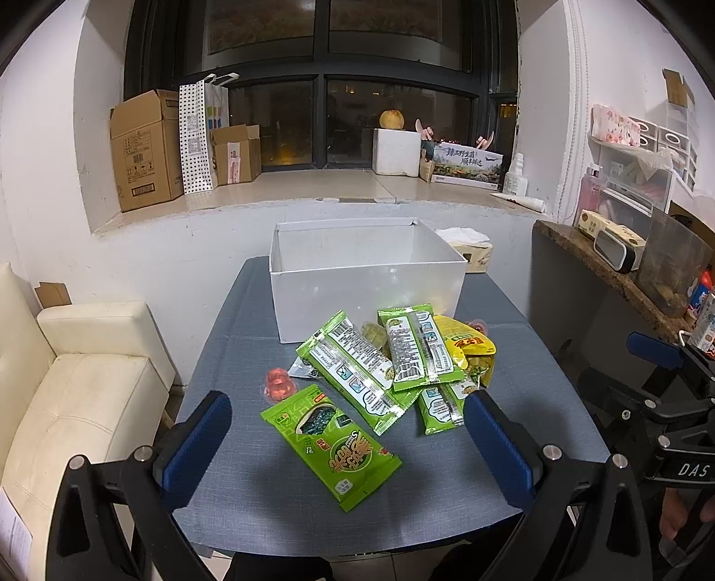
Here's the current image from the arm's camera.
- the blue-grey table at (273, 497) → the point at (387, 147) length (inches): 41.2
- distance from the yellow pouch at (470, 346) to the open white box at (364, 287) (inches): 6.4
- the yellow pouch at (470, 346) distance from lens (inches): 13.4
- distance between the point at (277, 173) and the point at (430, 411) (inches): 40.8
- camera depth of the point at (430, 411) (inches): 10.6
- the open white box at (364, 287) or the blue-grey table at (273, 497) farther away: open white box
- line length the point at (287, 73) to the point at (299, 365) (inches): 43.5
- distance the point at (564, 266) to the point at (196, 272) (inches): 48.8
